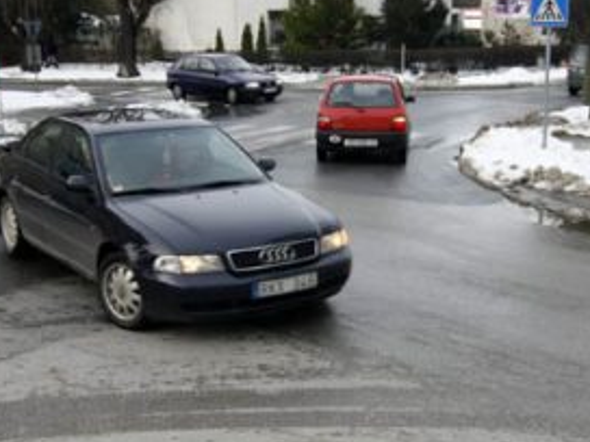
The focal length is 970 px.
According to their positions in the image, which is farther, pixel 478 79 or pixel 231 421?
pixel 478 79

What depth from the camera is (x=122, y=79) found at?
43305mm

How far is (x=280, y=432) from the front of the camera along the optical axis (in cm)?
555

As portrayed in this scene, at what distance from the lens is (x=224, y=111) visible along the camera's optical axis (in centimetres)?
2948

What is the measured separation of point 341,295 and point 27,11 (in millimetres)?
41615

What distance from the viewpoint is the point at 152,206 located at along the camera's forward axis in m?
7.65

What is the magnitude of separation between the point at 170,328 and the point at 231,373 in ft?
3.70

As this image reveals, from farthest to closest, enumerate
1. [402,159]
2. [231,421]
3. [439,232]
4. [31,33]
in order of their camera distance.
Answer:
[31,33], [402,159], [439,232], [231,421]

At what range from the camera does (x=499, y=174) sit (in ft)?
51.3

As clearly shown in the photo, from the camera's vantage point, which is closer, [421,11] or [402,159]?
[402,159]

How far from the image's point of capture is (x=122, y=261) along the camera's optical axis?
24.6 feet

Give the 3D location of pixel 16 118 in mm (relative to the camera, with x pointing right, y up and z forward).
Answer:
(-7405, 2725, 26352)

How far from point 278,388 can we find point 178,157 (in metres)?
2.89

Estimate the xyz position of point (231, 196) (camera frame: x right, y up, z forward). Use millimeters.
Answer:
(-514, 198, 7908)

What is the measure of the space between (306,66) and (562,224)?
36.6 meters

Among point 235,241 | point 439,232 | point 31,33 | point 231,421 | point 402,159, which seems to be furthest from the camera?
point 31,33

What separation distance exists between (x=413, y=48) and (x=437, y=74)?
3.90m

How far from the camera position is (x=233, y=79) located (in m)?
31.7

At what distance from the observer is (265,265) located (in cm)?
718

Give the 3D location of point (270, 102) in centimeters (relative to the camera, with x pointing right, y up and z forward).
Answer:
(-80, 390, 3237)

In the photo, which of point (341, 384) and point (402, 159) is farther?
point (402, 159)

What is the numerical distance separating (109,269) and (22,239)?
255cm

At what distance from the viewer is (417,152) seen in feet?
64.3
